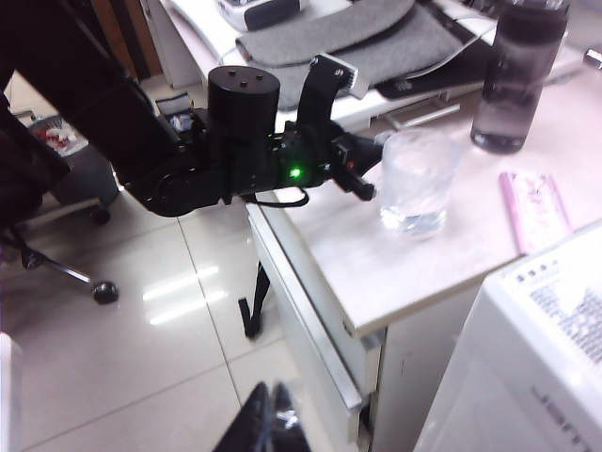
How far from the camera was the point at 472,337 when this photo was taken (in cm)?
22.5

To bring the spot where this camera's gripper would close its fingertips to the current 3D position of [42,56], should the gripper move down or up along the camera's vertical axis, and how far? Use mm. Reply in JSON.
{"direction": "up", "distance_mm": 137}

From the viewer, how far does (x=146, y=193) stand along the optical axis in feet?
1.101

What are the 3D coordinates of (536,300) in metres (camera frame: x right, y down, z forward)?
(0.102, 0.034, 0.190)

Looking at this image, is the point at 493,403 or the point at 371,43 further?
the point at 371,43

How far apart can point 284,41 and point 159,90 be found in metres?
1.838

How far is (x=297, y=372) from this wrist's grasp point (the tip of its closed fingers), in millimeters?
1129

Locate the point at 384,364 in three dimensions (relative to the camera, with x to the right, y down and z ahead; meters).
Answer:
(0.091, 0.164, 0.503)

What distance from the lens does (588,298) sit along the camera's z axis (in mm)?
187

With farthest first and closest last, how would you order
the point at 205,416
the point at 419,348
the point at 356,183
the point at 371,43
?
1. the point at 205,416
2. the point at 371,43
3. the point at 419,348
4. the point at 356,183

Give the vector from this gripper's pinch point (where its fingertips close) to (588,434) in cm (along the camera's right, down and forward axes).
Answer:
(11.8, 4.4, 6.8)

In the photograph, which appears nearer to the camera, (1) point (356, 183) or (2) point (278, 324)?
(1) point (356, 183)

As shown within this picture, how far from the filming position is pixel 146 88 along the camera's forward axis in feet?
7.575

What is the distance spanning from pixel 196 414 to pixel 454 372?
39.85 inches

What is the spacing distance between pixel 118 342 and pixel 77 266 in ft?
1.242

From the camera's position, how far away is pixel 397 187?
0.450 meters

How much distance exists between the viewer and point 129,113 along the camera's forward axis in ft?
0.984

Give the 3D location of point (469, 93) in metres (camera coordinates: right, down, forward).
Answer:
(0.257, -0.206, 0.675)

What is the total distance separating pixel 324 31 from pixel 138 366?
1.015 meters

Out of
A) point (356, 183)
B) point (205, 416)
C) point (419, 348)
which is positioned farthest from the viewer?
point (205, 416)

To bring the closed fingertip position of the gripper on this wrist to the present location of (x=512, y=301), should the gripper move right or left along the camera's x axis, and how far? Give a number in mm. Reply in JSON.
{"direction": "right", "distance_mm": 101}

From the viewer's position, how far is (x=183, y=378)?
3.862 ft

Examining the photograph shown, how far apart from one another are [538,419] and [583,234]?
0.299 feet

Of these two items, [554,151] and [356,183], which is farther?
[554,151]

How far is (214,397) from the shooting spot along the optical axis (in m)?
1.133

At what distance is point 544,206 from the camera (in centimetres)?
49.8

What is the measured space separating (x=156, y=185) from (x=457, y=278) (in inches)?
12.14
